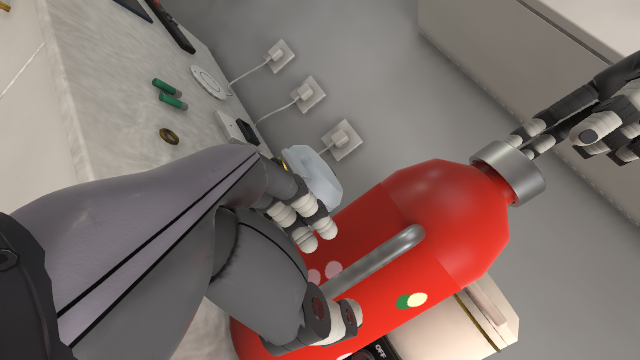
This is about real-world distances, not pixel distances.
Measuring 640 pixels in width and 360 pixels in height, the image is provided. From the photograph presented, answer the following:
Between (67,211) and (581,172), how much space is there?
2.265 ft

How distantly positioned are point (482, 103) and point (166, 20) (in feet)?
2.632

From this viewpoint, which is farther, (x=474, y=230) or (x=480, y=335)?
(x=480, y=335)

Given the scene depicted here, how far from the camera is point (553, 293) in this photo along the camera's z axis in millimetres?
479

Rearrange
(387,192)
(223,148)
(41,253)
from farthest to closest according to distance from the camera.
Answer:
(387,192), (223,148), (41,253)

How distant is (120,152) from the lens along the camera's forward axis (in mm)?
280

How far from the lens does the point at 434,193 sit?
0.204m

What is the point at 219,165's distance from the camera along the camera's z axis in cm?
8.9

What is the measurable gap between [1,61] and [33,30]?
3.24 inches

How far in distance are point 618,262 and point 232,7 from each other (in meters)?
1.230

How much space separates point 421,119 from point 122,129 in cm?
57.8

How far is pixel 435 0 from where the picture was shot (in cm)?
51.5

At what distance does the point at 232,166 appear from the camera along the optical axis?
95 millimetres

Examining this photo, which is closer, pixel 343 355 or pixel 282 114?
pixel 343 355

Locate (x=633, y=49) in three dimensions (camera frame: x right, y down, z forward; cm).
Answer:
(35.6, -14.8, 29.2)

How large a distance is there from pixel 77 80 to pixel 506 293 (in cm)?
75.6

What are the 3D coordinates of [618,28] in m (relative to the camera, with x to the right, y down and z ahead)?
(0.348, -0.177, 0.300)

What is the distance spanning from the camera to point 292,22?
2.666ft

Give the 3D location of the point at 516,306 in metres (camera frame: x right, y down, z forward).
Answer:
(0.378, 0.243, 0.495)

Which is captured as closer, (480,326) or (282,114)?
(480,326)

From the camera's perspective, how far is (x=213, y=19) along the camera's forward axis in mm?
950

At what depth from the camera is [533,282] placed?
1.614 ft

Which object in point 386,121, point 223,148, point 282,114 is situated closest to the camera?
point 223,148
